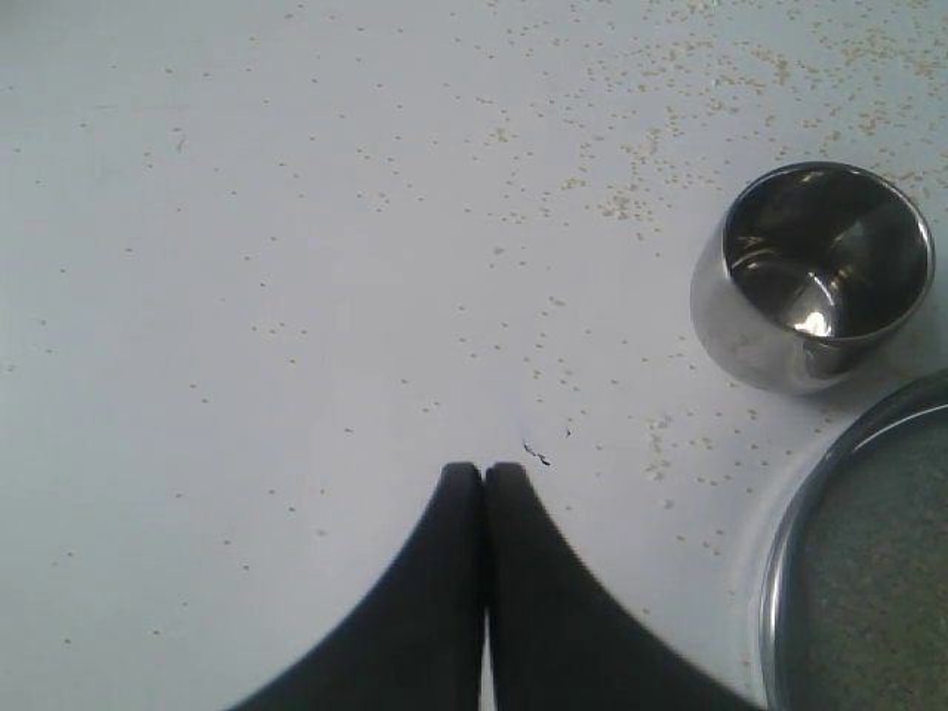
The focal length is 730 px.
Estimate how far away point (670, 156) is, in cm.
35.3
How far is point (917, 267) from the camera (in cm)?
24.7
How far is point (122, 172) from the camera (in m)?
0.393
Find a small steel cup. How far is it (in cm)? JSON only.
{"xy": [815, 267], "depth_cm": 30.4}
